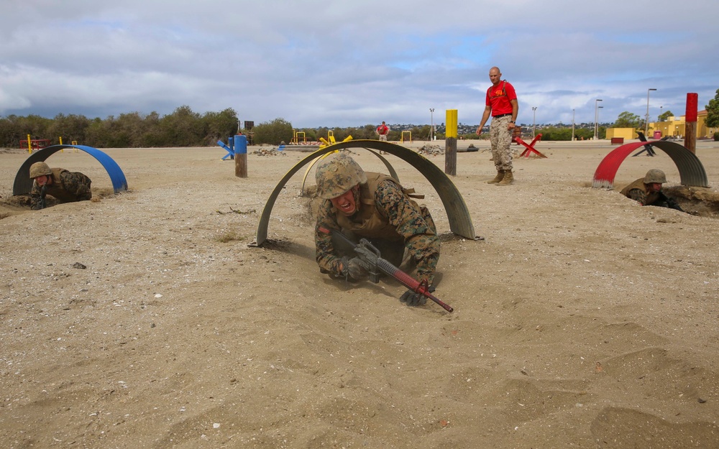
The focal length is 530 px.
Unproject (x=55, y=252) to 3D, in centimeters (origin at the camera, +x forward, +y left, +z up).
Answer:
(482, 279, -26)

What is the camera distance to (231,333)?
10.1ft

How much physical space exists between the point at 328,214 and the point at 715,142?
3258 cm

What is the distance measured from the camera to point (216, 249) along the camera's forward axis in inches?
198

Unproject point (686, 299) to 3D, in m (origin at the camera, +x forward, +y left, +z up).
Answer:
(3.51, -2.18, -0.50)

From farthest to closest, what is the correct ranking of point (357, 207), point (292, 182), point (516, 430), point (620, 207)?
point (292, 182) > point (620, 207) > point (357, 207) > point (516, 430)

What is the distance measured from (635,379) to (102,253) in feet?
14.3

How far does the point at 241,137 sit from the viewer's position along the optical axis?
1116 cm

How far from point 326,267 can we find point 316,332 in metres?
1.24

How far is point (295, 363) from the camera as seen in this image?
8.92 feet

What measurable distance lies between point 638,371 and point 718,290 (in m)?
1.52

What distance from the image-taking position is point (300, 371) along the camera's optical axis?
104 inches

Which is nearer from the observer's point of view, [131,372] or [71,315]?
[131,372]

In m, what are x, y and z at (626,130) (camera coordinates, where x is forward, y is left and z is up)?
(53.62, -27.23, 9.60)

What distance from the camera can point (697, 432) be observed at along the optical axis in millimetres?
2150

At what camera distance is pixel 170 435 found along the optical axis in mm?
2150

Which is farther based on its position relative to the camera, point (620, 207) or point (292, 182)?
point (292, 182)

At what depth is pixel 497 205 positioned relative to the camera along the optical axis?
25.5ft

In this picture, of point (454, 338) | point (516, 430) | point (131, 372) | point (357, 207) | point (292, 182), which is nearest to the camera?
point (516, 430)

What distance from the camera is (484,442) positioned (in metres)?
2.17

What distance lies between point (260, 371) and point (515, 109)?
26.3 feet

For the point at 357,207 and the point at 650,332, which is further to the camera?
the point at 357,207

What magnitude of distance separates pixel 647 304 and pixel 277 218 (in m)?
4.43
